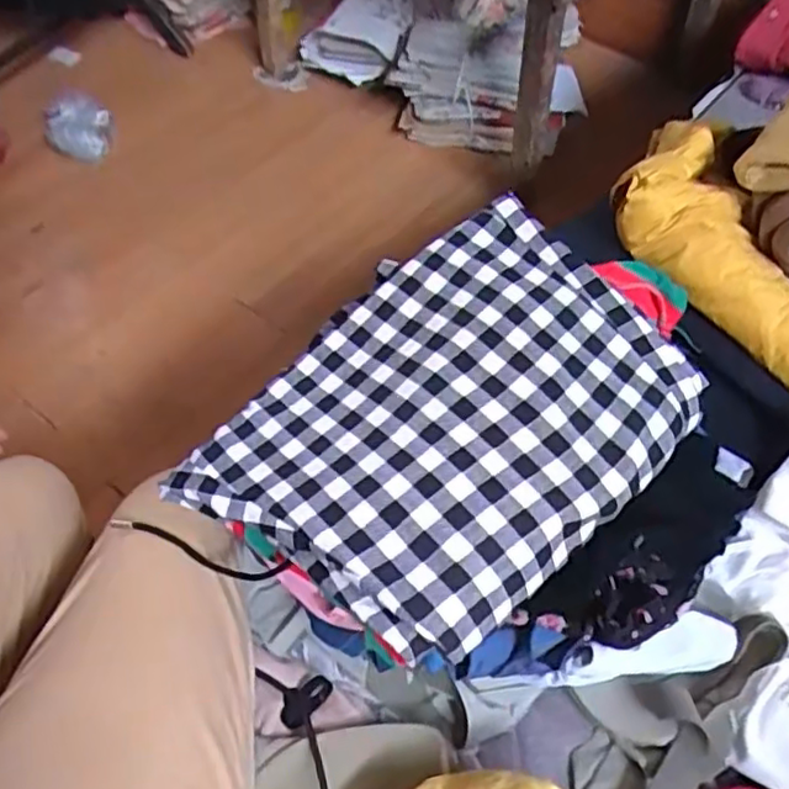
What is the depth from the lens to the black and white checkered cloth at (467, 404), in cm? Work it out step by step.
Edges: (310, 581), (610, 284)
Actual size across the view ≈ 26.4 cm
Size in the image = sqrt((610 - 310)^2 + (581 - 284)^2) = 422 px
Focal length ≈ 740 px
Depth = focal length * actual size / size in the image = 740 * 26.4 / 422 = 46.3 cm
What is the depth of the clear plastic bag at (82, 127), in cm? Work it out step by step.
Edges: (78, 93), (79, 161)
Actual size across the view ≈ 15.1 cm
Size in the image = sqrt((79 - 78)^2 + (161 - 93)^2) = 68 px
Depth = focal length * actual size / size in the image = 740 * 15.1 / 68 = 164.3 cm
